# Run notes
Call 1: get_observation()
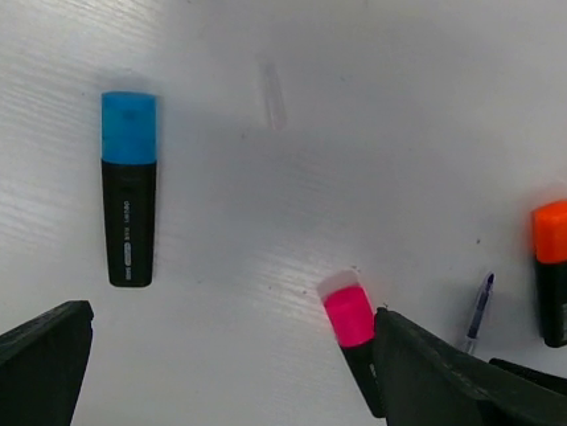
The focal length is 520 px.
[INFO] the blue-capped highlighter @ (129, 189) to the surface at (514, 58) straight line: 0.213 metres
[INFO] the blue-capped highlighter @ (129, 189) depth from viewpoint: 0.261 metres
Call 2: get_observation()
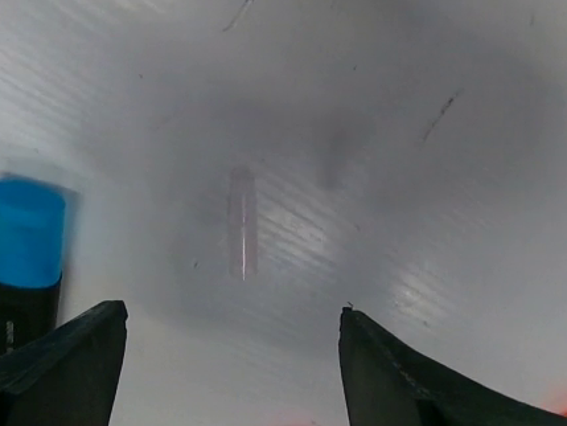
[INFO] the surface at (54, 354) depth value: 0.096 metres
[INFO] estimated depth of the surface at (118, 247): 0.181 metres
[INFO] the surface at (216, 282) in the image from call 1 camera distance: 0.305 metres
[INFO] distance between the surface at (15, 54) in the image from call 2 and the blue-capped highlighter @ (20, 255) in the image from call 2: 0.061 metres
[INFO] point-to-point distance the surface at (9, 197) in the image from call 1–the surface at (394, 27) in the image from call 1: 0.217 metres
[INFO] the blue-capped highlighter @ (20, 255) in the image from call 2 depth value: 0.162 metres
